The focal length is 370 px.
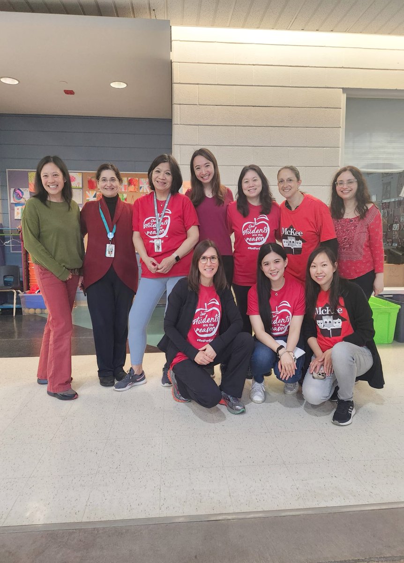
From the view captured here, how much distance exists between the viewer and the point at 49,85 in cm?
452

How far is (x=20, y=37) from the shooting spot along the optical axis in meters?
3.33

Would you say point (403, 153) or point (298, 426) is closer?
point (298, 426)

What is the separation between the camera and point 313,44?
3770mm

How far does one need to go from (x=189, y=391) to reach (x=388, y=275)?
3.18 metres

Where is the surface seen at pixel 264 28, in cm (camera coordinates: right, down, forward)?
(61, -246, 357)

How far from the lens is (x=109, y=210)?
2.47m

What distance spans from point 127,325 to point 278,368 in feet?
3.60

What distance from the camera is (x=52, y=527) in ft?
4.37

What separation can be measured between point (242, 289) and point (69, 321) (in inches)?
45.5

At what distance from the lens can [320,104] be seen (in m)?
3.88

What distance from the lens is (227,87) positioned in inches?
148

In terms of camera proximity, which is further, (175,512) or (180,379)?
(180,379)

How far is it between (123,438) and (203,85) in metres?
3.36

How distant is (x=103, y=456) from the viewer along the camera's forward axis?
5.80ft

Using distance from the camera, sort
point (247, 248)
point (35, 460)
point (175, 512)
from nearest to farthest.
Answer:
point (175, 512) < point (35, 460) < point (247, 248)

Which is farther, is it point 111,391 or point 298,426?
point 111,391

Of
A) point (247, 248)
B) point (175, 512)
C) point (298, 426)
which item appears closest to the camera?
point (175, 512)

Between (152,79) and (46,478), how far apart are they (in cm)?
419

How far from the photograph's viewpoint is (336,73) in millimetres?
3859

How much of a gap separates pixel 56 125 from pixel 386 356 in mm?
5534

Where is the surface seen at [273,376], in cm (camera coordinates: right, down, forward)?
(54, 71, 278)

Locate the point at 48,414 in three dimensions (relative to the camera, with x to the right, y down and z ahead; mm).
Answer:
(-912, 789, 2176)
